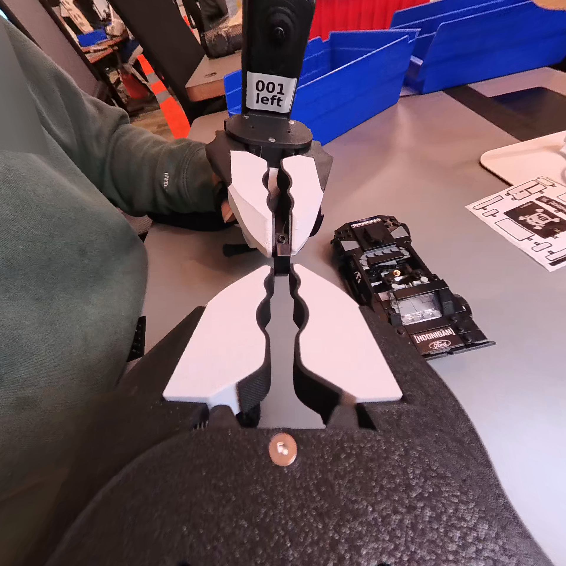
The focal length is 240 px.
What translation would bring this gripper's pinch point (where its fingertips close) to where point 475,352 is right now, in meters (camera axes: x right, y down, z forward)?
(0.152, 0.063, 0.043)

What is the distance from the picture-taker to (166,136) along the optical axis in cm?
269.2

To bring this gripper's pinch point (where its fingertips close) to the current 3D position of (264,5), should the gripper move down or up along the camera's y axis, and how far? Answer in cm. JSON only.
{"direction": "up", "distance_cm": 16.0}

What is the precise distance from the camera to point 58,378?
0.17 meters

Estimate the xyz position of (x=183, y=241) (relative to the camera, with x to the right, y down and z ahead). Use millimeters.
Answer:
(-140, -58, 334)

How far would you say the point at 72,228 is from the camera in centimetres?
21.2

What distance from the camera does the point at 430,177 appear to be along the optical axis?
1.071ft

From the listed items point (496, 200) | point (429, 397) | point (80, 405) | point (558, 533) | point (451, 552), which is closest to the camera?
point (451, 552)

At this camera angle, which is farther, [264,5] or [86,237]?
[86,237]

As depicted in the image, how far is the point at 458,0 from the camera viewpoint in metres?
0.52

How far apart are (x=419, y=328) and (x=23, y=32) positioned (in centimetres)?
81.5

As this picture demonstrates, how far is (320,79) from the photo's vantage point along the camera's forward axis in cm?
34.1

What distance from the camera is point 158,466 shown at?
0.05 meters

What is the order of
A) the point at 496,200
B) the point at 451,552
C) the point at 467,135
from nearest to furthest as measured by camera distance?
the point at 451,552, the point at 496,200, the point at 467,135

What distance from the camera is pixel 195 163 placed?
296 millimetres

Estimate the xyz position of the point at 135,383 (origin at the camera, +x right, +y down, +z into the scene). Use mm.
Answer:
(-42, 28, 67)

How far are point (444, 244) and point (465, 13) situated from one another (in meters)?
0.67

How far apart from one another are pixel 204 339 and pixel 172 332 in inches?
0.51

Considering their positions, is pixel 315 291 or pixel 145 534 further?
pixel 315 291

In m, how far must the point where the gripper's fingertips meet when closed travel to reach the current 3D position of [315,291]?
0.04

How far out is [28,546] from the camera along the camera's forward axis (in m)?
0.15

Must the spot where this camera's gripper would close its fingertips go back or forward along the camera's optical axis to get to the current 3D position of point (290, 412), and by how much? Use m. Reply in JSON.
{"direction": "forward", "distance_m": 0.040}

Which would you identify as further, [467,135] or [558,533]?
[467,135]

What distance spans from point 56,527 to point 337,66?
2.467ft

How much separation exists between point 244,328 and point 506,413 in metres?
0.20

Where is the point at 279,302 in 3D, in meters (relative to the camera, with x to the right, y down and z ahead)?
(-0.004, 0.020, 0.247)

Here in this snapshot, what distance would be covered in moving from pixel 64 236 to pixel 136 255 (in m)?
0.09
